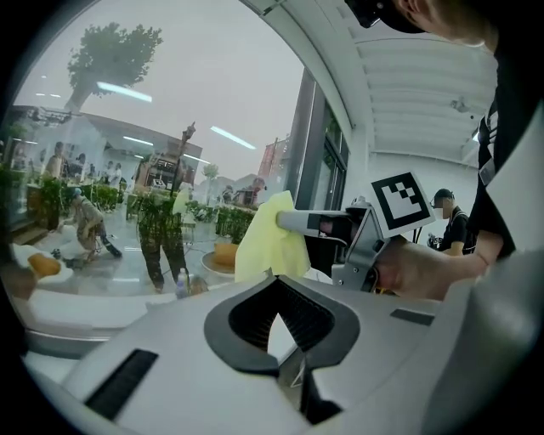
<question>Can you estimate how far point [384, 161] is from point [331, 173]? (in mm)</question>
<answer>Approx. 1744 mm</answer>
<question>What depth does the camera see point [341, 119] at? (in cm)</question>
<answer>Approx. 108.2 cm</answer>
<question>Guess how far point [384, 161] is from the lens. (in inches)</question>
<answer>Approx. 76.8 in</answer>
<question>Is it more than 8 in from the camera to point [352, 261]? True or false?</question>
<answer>False</answer>
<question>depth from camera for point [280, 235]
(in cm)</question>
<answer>Approx. 18.9 cm</answer>
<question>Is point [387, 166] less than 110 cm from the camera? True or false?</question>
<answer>False</answer>
